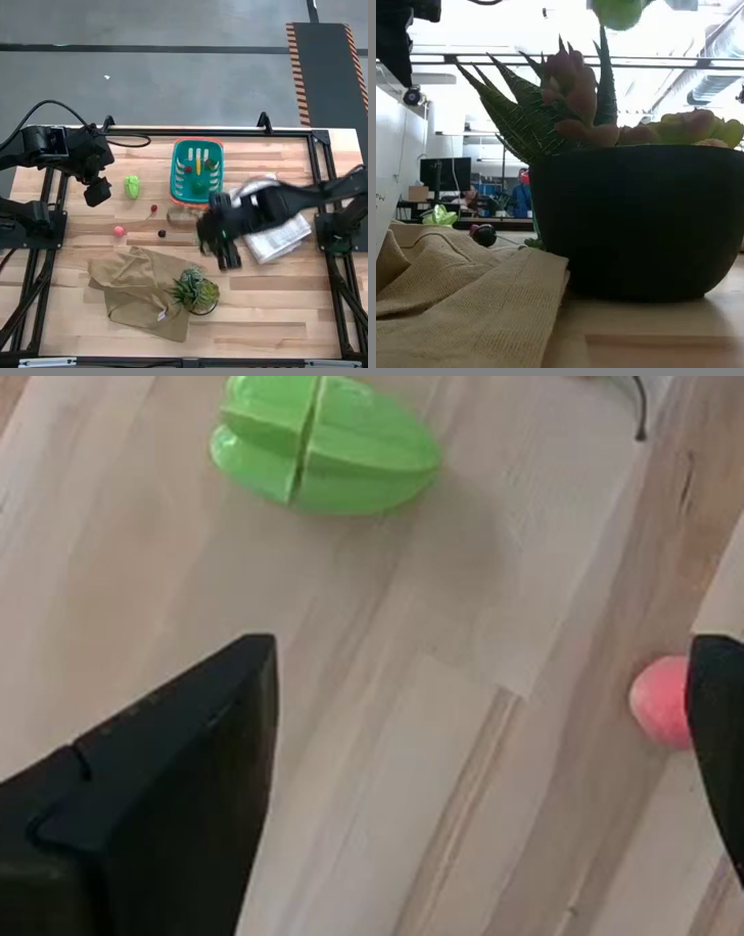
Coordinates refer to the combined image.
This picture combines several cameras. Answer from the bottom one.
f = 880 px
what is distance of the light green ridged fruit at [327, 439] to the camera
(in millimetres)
Approximately 290 mm
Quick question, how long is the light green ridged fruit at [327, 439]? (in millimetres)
Approximately 77 mm
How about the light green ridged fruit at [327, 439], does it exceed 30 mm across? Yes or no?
Yes
